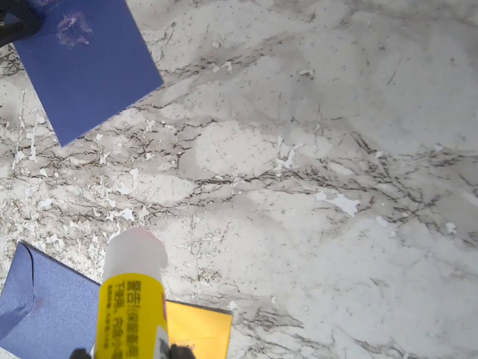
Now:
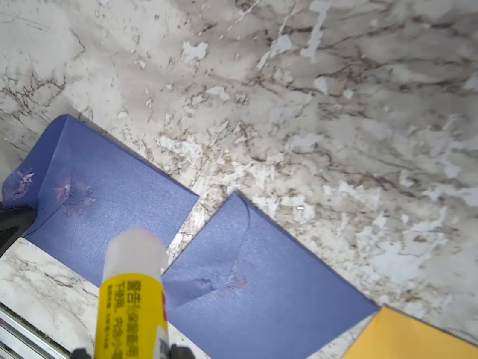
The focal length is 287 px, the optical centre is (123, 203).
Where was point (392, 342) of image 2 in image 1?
hidden
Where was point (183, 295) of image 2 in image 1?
[10, 325]
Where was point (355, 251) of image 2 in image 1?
[90, 260]
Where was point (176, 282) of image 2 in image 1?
[3, 315]
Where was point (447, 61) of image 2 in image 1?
[88, 152]
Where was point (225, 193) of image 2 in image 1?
[16, 244]
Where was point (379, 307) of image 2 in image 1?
hidden
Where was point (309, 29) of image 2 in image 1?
[29, 146]
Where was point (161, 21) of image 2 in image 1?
out of view
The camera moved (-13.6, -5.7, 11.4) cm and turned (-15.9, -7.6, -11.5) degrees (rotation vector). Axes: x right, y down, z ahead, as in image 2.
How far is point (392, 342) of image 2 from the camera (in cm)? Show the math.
Match in image 1: hidden, so can't triangulate
Depth: about 17.8 cm
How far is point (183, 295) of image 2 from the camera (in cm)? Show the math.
Match in image 1: (10, 325)
Lens distortion: small, but non-square pixels can throw off triangulation
Depth: about 22.1 cm
